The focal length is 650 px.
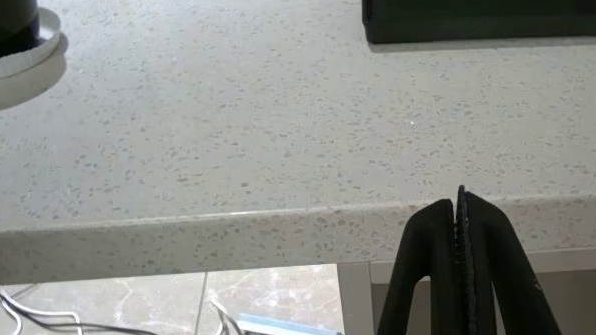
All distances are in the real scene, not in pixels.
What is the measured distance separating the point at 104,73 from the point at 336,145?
0.186m

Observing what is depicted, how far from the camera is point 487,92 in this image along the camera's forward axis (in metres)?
0.404

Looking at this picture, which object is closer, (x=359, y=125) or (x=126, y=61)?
(x=359, y=125)

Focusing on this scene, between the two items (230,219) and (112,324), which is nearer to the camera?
(230,219)

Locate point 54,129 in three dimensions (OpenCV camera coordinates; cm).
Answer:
(-14.3, -2.1, 42.1)

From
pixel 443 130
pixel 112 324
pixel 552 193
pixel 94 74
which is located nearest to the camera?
pixel 552 193

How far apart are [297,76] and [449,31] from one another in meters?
0.111

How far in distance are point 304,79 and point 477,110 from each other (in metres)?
0.117

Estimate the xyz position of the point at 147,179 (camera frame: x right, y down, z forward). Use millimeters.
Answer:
(-79, 8, 367)

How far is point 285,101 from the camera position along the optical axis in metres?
0.420

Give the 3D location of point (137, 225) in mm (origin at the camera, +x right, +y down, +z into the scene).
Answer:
(-78, 30, 336)

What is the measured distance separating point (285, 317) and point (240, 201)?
117.1 cm

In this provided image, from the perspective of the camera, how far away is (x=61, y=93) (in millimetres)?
456

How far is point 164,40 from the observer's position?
1.652 feet

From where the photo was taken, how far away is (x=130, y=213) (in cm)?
34.3

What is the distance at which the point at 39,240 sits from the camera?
1.122ft

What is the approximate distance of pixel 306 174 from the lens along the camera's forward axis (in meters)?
0.355

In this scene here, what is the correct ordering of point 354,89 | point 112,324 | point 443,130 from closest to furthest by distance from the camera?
1. point 443,130
2. point 354,89
3. point 112,324

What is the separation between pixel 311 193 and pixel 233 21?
0.724 ft

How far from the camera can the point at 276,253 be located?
335 mm

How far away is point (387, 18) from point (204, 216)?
0.689 feet

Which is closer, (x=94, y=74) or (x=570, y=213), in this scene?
(x=570, y=213)

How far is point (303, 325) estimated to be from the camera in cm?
143.4
